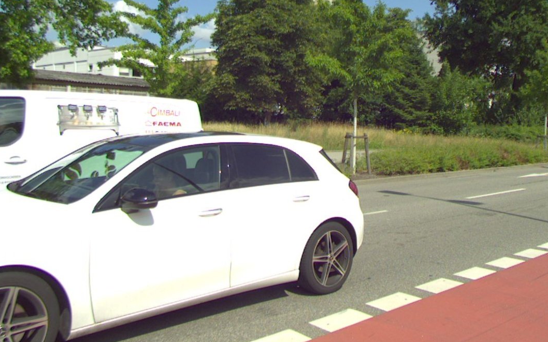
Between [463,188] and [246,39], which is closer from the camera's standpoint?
[463,188]

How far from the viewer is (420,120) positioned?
114 ft

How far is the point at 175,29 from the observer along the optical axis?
2209 cm

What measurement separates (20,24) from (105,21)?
278 centimetres

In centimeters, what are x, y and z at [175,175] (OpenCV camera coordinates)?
(-81, 3, 426)

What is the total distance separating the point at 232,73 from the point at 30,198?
23.3 meters

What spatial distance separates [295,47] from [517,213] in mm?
18183

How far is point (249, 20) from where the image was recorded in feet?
82.9

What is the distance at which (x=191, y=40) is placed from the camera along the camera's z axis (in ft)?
74.2

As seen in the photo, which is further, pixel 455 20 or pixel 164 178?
pixel 455 20

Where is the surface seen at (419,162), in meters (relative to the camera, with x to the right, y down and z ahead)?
(4.55, -0.26, 16.02)

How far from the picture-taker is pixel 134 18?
20032 mm

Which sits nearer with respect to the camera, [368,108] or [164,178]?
[164,178]

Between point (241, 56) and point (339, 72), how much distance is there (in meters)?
15.7

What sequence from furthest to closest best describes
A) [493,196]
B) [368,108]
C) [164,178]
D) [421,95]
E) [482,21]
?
[482,21] > [368,108] > [421,95] > [493,196] > [164,178]

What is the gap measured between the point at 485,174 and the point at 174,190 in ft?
48.9

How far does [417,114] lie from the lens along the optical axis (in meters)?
34.6

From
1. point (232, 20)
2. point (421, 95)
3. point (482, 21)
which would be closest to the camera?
point (232, 20)

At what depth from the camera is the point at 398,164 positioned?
1535 cm

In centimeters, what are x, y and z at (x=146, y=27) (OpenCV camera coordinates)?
(-535, -580, 2124)

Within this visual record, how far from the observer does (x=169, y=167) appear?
4239 mm

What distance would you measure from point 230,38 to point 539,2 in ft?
81.4

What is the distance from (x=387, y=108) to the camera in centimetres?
3794
